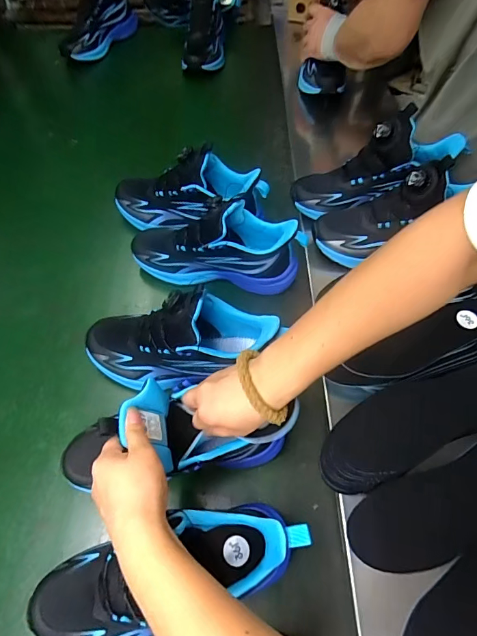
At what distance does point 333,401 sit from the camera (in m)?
0.516

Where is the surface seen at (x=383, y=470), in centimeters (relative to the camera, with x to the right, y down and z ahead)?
(15.9, 16.8, 41.9)

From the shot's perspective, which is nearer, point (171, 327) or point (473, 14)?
point (171, 327)

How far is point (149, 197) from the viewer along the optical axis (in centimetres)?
61.9

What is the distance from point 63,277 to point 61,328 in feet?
0.309

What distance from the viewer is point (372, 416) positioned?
42.9cm

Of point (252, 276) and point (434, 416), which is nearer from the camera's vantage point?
point (434, 416)

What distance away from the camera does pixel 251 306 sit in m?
0.605

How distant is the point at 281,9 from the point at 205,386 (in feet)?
3.775

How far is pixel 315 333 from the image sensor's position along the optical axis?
0.307 m

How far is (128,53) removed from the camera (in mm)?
968

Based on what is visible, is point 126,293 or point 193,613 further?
point 126,293

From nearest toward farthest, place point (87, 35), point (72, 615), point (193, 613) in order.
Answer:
point (193, 613), point (72, 615), point (87, 35)

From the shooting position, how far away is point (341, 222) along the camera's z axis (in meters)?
0.560

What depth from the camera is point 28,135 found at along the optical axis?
101.8 cm

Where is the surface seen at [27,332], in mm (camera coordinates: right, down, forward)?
(-316, 22, 573)

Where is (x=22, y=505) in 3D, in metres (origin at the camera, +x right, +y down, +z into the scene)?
(-0.251, 0.217, 0.443)

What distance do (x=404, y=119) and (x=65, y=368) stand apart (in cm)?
57.8

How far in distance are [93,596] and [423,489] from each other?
13.65 inches

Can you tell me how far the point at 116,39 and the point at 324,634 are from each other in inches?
48.87

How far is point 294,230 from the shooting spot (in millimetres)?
516

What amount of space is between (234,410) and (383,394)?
0.195 m

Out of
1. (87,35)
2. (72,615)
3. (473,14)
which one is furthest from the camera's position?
(87,35)
